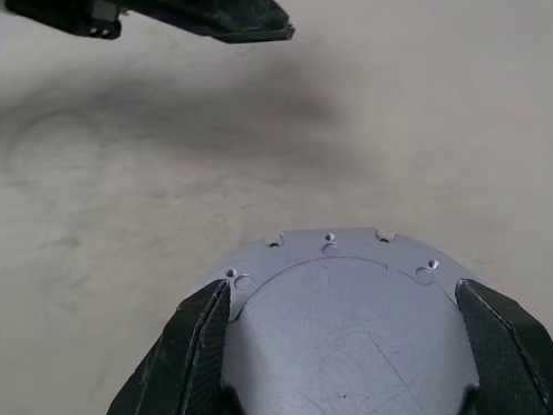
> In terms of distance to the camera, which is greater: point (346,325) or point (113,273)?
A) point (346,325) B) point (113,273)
B)
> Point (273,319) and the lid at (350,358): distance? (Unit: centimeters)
2.0 cm
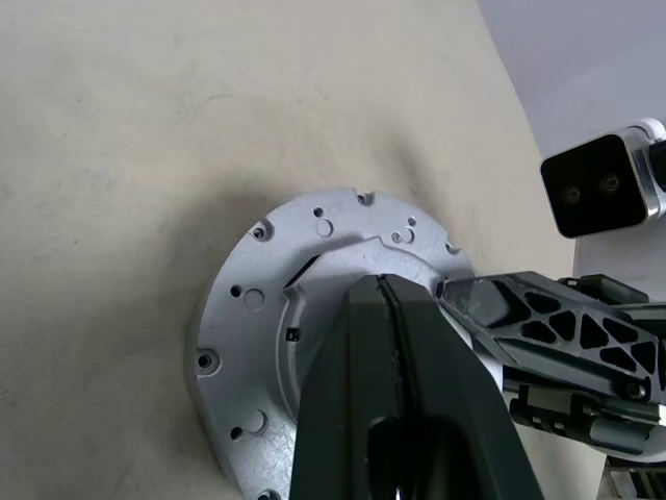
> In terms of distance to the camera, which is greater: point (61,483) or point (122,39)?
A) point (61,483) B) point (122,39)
B)
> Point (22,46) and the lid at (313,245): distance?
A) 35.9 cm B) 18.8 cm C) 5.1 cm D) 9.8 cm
D)
